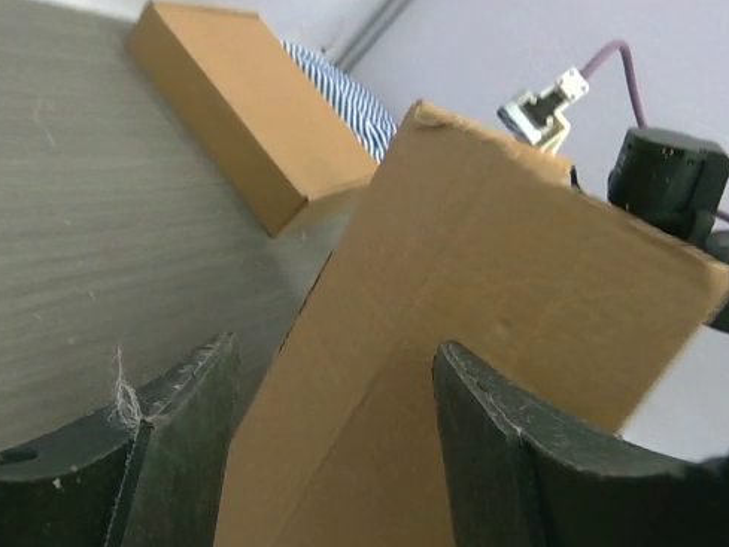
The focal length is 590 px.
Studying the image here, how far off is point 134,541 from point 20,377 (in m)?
0.316

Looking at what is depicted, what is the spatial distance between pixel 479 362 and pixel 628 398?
0.069 meters

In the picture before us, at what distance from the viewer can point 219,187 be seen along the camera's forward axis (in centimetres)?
57.4

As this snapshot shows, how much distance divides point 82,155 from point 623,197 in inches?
16.60

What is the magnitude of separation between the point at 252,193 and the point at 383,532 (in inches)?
16.88

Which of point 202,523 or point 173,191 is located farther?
point 173,191

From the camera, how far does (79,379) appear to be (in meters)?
0.361

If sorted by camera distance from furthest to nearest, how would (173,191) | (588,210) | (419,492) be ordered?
(173,191)
(419,492)
(588,210)

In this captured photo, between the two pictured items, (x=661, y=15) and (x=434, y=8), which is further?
(x=434, y=8)

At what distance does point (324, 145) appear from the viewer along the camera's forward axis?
0.640 metres

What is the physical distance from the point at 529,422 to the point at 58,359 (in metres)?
0.349

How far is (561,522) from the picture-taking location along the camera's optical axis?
0.206 ft

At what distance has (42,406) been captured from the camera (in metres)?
0.336

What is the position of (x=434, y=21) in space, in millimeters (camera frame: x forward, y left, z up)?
(918, -109, 395)

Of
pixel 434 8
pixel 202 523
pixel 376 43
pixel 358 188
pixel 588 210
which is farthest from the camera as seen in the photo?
pixel 376 43

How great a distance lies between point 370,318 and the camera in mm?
202

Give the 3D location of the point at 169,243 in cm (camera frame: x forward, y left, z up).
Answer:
(48.3, 16.4, 2.5)

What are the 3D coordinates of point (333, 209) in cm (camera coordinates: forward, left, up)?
(64.9, 3.5, 7.1)

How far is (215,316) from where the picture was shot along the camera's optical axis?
0.471 meters

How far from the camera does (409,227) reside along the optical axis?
19.5cm

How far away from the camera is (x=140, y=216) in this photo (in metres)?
0.479

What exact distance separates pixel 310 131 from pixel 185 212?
18.6 centimetres

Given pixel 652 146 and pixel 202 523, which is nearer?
pixel 202 523
